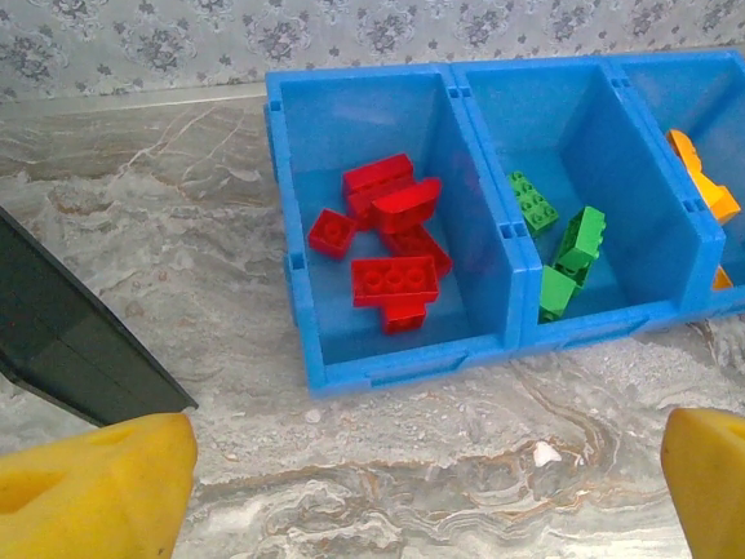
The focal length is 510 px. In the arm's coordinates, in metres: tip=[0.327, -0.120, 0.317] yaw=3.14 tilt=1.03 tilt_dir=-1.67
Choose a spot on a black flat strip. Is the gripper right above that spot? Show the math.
Black flat strip: pixel (78, 341)
Spot straight below the gripper: (361, 539)
Offset right in the image ≈ -0.138 m
Offset up in the image ≈ 0.067 m
Image right, in the arm's axes = (cos(yaw), sin(yaw)) = (cos(3.14), sin(3.14)) = (-1.000, 0.002)
Image up, in the arm's axes = (-sin(yaw), cos(yaw)) = (-0.002, -1.000)
Move = offset right × image right + offset up × image up = -0.138 × (-1.000, 0.002) + 0.067 × (-0.002, -1.000) = (0.138, -0.067) m
Goal = tip + move = (0.327, -0.120) + (0.138, -0.067) = (0.465, -0.187) m
Length of the move = √(0.138² + (-0.067)²) = 0.153 m
Lined up (within 0.02 m)? 0.153 ≥ 0.02, so no
